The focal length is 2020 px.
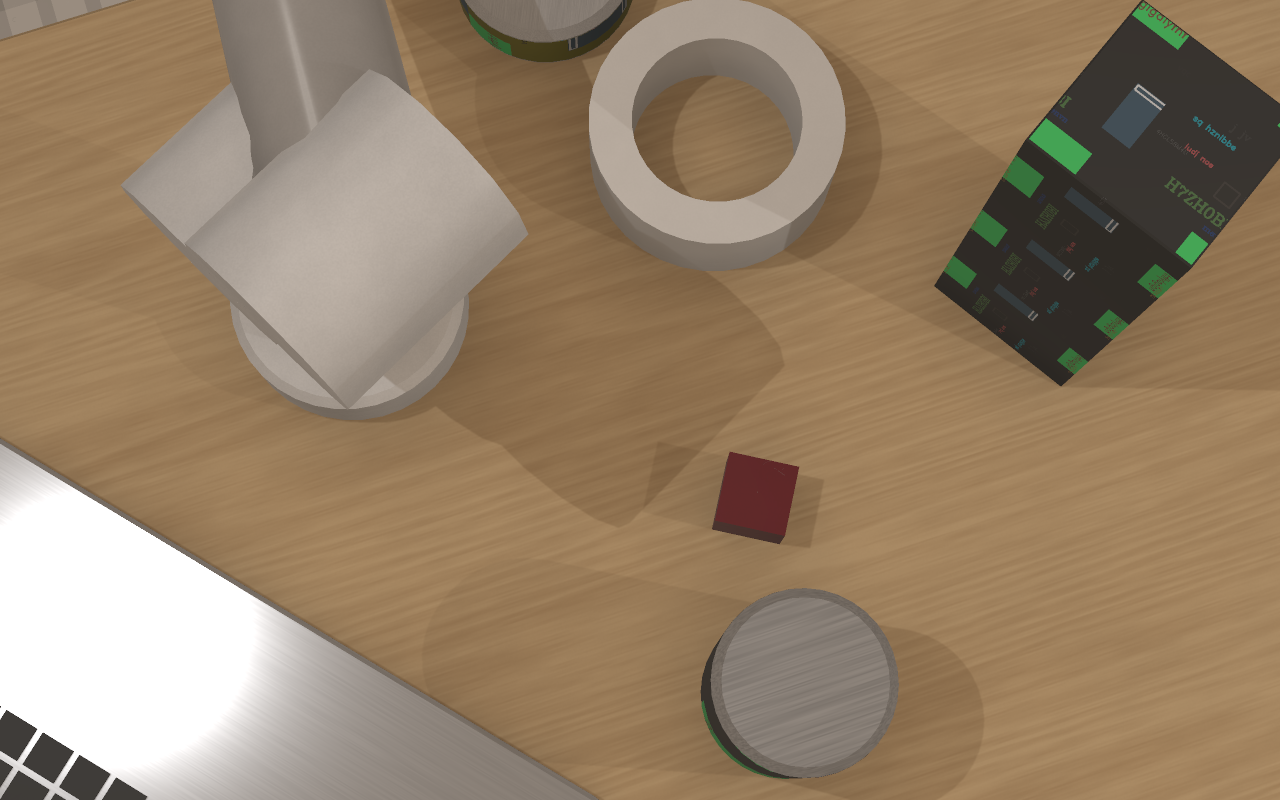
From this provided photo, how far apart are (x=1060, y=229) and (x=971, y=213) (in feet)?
0.570

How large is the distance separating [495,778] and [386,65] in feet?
1.088

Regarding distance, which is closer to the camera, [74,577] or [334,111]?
[334,111]

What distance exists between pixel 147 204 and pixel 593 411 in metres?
0.279

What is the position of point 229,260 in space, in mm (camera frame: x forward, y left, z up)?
(655, 133, 45)

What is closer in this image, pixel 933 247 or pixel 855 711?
pixel 855 711

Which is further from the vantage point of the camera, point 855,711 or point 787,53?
point 787,53

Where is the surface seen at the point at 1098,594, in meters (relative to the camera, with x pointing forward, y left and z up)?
(0.908, -0.206, -0.087)

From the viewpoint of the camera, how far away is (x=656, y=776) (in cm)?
89.1

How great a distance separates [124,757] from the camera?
2.882 ft

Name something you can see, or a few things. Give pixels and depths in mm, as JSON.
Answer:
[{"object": "block", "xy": [755, 498], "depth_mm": 883}]

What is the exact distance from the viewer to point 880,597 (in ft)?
2.974

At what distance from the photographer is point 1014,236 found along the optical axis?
80.8 cm

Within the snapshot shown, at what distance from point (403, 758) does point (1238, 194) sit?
0.422 meters

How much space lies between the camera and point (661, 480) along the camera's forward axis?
0.916m

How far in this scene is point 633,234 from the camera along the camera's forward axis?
0.923 m

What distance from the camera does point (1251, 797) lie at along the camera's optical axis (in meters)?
0.891

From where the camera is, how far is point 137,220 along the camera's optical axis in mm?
936
